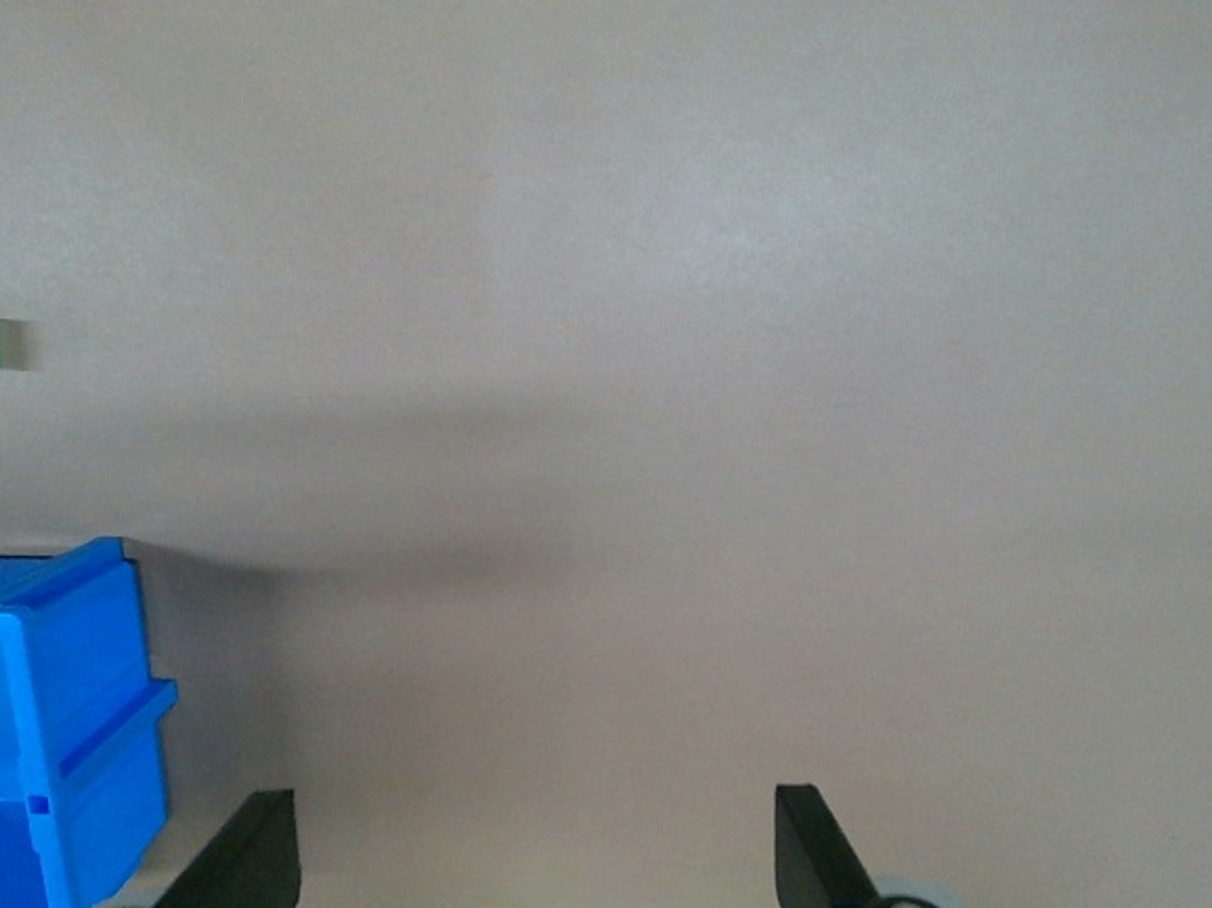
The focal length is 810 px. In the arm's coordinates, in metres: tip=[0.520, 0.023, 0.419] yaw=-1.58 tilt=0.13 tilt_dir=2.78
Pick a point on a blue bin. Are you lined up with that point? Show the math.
Blue bin: at (42, 703)
Going straight down, the gripper lands at: (595, 451)
Error right in the picture ≈ -0.324 m
Error up in the picture ≈ -0.125 m
Picture right, in the arm's axes = (cos(yaw), sin(yaw)) = (cos(-1.58), sin(-1.58)) = (-0.009, -1.000)
Picture up, in the arm's axes = (-sin(yaw), cos(yaw)) = (1.000, -0.009)
Move = error right * picture right + error up * picture up = -0.324 * (-0.009, -1.000) + (-0.125) * (1.000, -0.009) = (-0.122, 0.325) m
Target = tip + move = (0.520, 0.023) + (-0.122, 0.325) = (0.398, 0.348) m
Distance to move = sqrt((-0.122)^2 + 0.325^2) = 0.347 m
Lined up (within 0.02 m)? 0.347 >= 0.02, so no
